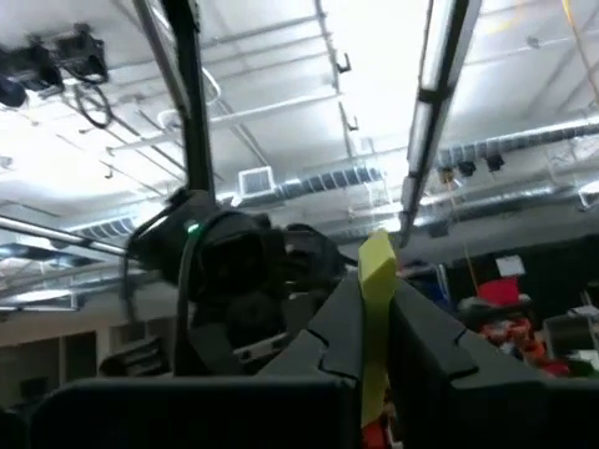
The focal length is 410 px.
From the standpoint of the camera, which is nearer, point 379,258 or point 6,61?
point 379,258

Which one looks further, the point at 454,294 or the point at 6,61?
the point at 454,294

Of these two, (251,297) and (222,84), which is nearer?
(251,297)

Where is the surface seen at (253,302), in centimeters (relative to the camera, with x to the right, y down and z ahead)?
(-3.0, 5.2, 27.0)

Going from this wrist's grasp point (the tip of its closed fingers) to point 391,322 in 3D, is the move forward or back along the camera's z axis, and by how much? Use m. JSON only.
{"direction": "back", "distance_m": 0.024}

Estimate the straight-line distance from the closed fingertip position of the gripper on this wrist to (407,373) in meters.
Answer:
0.035

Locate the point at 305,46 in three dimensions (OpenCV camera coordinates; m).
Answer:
(0.043, -1.213, 2.753)

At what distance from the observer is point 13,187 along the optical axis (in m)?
3.811

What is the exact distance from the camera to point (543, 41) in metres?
2.838

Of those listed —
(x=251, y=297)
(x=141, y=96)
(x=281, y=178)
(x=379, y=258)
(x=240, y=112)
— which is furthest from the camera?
(x=281, y=178)

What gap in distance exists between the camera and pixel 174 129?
11.046ft

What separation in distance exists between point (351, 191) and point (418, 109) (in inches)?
94.63

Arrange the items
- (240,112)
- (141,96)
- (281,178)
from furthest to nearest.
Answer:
(281,178)
(240,112)
(141,96)

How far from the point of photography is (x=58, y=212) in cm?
430.3

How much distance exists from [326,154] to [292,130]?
1.713 feet

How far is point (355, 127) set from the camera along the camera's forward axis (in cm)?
362.9

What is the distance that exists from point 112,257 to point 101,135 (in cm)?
205.1

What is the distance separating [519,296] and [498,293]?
0.111 metres

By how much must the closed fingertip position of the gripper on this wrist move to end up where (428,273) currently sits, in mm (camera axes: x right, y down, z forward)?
(1476, 550, 4447)

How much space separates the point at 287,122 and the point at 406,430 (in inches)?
141.48

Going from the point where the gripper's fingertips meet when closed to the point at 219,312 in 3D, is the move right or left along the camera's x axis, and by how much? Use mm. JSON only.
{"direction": "left", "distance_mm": 71}

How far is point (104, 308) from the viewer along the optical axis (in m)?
5.187

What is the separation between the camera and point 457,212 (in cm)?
490.9

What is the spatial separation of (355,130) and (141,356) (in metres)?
3.609

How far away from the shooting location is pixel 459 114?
3624 mm

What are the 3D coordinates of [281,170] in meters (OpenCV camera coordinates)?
(-0.179, -0.565, 4.232)

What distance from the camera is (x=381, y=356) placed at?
0.090 meters
